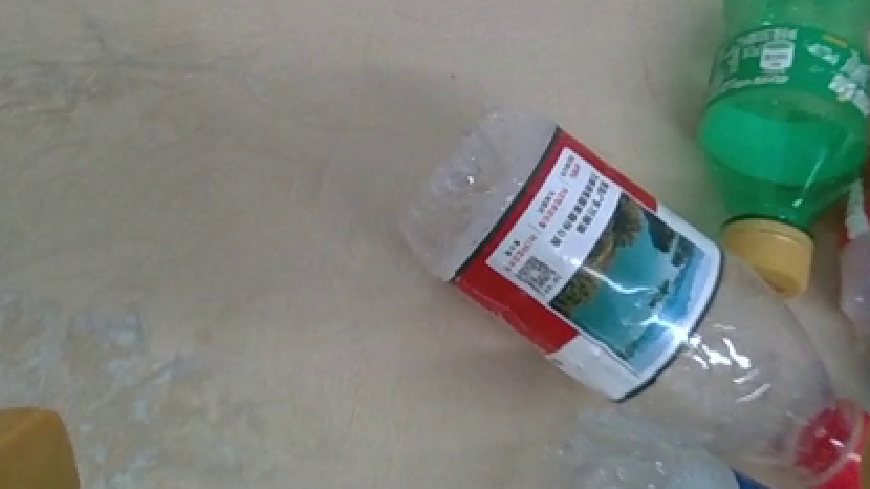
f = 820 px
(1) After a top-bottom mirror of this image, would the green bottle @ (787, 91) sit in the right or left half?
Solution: Right.
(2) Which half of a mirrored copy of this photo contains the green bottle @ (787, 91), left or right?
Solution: Left.
